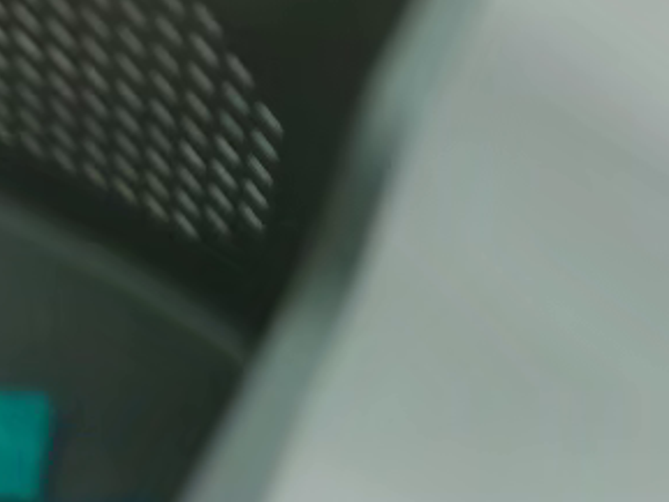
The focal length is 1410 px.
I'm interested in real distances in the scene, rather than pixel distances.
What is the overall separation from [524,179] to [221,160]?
133mm

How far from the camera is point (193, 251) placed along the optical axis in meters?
0.40

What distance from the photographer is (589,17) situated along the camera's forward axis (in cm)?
50.7

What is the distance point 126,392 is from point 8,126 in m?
0.08

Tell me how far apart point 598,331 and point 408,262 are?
6.3cm

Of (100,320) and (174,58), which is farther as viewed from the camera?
(100,320)

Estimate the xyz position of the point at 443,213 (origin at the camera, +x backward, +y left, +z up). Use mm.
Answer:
(-451, -35, 12)

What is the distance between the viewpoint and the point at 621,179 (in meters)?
0.47

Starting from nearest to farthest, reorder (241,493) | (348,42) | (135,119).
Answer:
(241,493) → (348,42) → (135,119)

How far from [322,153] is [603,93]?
0.585ft

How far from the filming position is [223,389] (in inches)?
15.79

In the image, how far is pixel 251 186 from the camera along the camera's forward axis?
0.37 meters

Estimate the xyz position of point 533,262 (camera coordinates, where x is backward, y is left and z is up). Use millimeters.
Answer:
(-446, -63, -4)

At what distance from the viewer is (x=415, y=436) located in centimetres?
40.6

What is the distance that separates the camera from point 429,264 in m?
0.44

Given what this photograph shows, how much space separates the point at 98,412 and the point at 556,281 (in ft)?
0.49

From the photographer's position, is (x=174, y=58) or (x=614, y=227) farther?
(x=614, y=227)

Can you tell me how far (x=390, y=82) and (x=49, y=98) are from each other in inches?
6.87

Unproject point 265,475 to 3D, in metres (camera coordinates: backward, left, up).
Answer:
(-0.226, 0.011, -0.036)

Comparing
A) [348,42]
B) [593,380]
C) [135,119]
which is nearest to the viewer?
[348,42]

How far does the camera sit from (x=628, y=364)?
430mm

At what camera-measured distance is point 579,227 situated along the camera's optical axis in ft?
1.50
